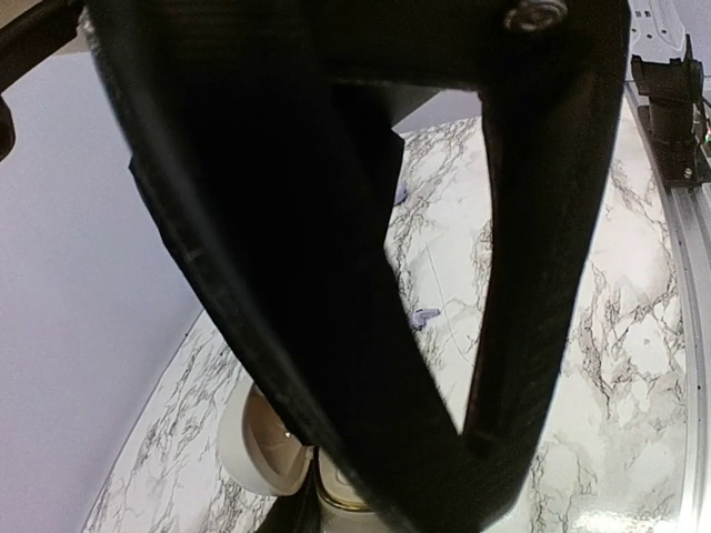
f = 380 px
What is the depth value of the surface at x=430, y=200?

53.0 centimetres

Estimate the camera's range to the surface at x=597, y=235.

34.3 centimetres

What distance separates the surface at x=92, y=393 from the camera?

49.7 centimetres

